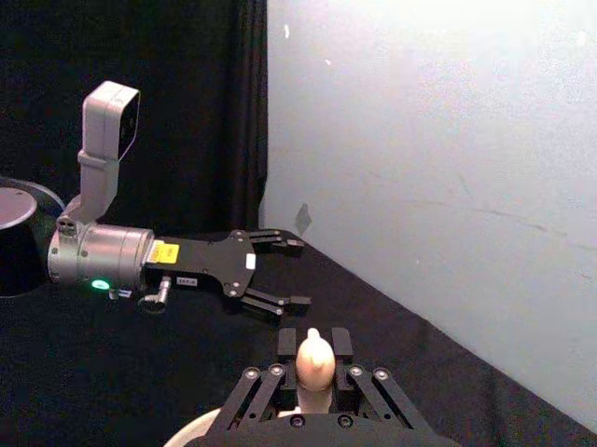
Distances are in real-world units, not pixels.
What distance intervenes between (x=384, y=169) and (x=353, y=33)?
9.68 inches

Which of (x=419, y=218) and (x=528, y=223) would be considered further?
(x=419, y=218)

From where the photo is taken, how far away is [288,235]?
0.853m

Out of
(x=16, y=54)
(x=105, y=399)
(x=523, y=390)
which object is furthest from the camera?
(x=16, y=54)

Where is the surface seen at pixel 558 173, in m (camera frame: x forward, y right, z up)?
(0.366, 0.263, 0.050)

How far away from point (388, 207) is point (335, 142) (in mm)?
185

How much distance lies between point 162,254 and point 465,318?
1.250 feet

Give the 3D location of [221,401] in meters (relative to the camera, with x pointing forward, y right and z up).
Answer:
(0.357, -0.073, -0.174)

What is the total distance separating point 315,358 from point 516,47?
41.7cm

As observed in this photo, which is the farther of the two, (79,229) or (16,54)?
(16,54)

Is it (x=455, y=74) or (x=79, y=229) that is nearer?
(x=79, y=229)

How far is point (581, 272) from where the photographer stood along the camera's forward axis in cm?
35.5

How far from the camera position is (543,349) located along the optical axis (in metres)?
0.391

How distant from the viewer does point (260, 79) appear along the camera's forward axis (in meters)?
0.908

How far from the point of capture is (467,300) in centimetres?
46.9

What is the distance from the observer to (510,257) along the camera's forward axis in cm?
41.6

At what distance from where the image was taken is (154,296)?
1.007 feet

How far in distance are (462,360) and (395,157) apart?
0.298m

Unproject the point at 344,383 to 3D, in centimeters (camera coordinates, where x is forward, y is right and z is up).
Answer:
(13.4, 1.8, -5.8)

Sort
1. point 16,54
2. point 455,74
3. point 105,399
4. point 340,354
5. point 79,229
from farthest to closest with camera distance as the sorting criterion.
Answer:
point 16,54 > point 455,74 > point 105,399 > point 79,229 > point 340,354

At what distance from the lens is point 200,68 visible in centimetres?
86.6

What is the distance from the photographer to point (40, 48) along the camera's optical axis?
0.715 meters

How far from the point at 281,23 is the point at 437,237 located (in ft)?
2.055
